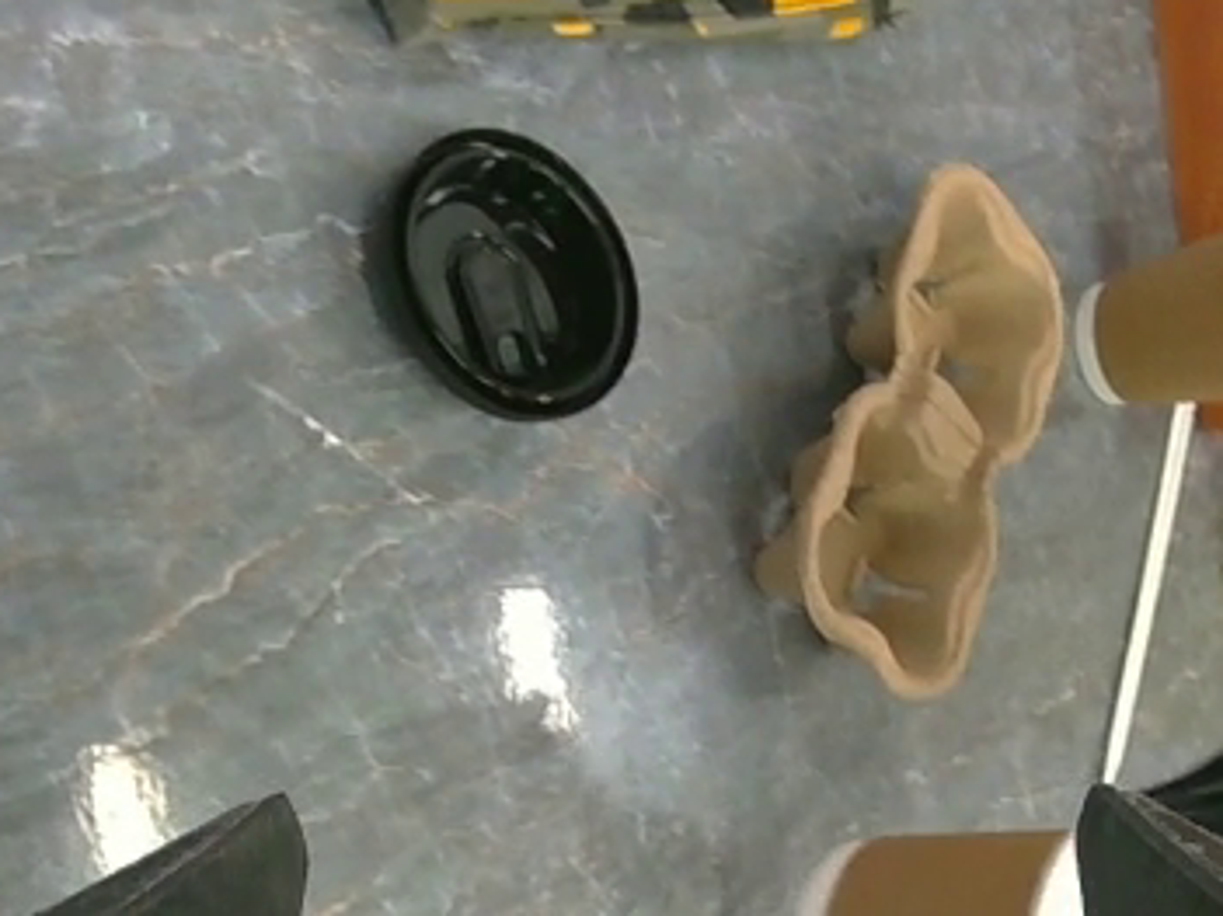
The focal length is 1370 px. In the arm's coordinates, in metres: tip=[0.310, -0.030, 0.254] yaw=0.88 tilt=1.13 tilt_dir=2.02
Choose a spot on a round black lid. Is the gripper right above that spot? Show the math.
Round black lid: pixel (500, 269)
Going straight down, the gripper lands at: (32, 794)
Gap right in the picture ≈ 0.129 m
Gap up in the picture ≈ 0.162 m
Picture right, in the arm's axes = (cos(yaw), sin(yaw)) = (cos(0.88), sin(0.88)) = (0.637, 0.771)
Picture up, in the arm's axes = (-sin(yaw), cos(yaw)) = (-0.771, 0.637)
Move = gap right × picture right + gap up × picture up = 0.129 × (0.637, 0.771) + 0.162 × (-0.771, 0.637) = (-0.043, 0.203) m
New position = tip + move = (0.310, -0.030) + (-0.043, 0.203) = (0.267, 0.173) m
Length of the move = √((-0.043)² + 0.203²) = 0.208 m
Lined up (within 0.02 m)? 0.208 ≥ 0.02, so no
